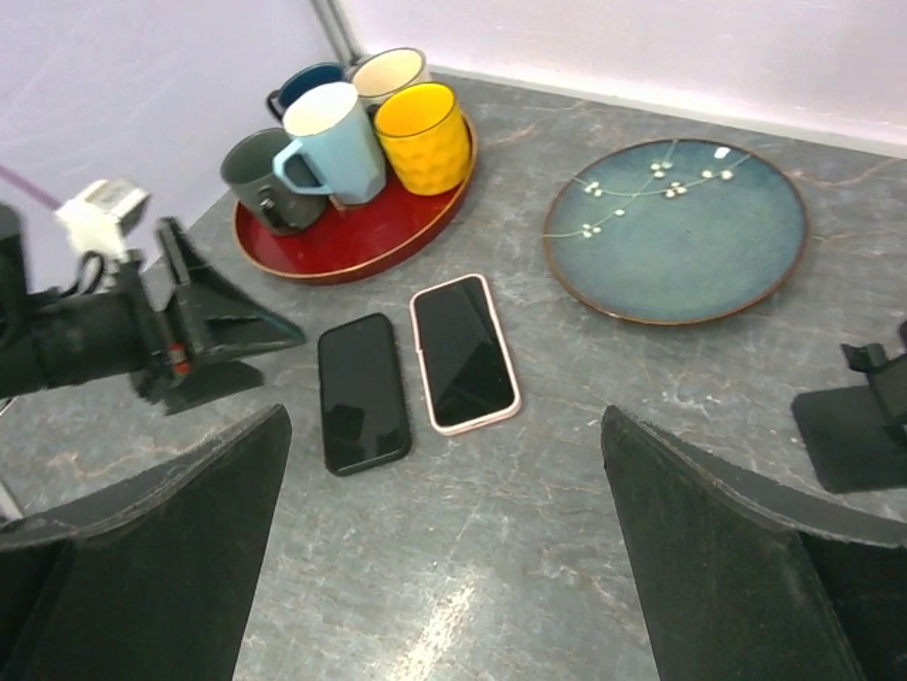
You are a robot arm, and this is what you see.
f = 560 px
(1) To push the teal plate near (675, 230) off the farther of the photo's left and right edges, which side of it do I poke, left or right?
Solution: right
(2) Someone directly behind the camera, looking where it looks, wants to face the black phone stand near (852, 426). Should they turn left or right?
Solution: right
